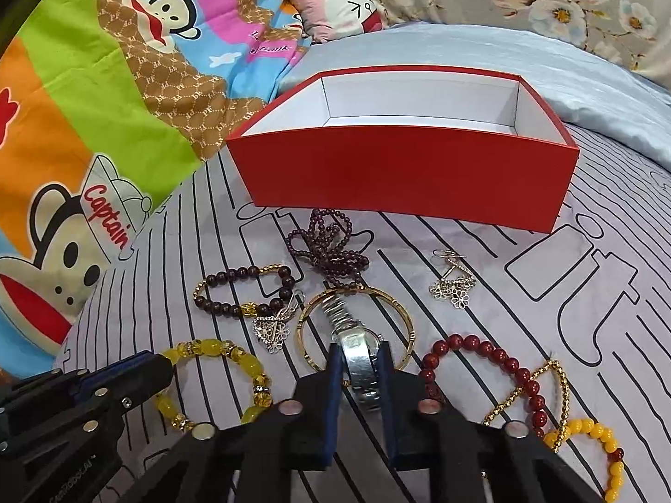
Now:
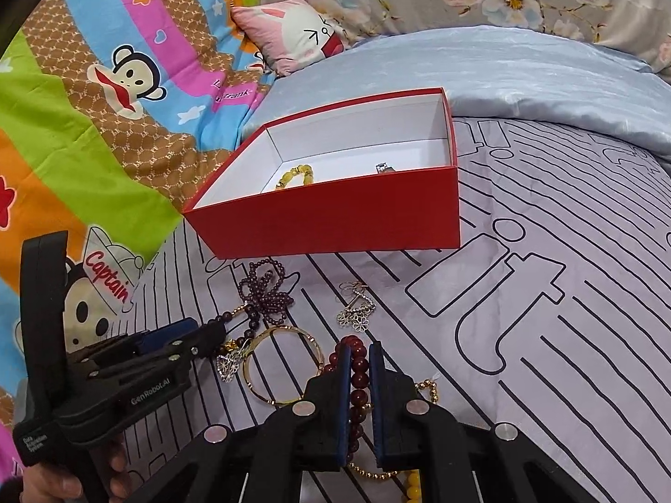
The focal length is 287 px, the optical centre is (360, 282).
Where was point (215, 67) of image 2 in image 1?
[253, 19]
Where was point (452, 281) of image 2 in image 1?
[548, 266]
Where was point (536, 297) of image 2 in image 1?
[619, 294]
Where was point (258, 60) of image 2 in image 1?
[298, 22]
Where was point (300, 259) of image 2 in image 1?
[370, 217]
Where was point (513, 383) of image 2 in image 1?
[608, 376]
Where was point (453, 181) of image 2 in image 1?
[569, 160]
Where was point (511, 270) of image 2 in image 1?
[597, 265]
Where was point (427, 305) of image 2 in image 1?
[528, 288]
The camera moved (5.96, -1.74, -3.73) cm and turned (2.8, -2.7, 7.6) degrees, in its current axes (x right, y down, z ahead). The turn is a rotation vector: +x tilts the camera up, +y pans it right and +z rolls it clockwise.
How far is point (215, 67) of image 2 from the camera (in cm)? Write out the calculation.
In image 1: (253, 19)
Lens distortion: too large to triangulate
Estimated depth ~ 51.6 cm
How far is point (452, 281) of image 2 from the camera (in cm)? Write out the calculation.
In image 1: (548, 266)
Lens distortion: too large to triangulate
Estimated depth ~ 17.8 cm
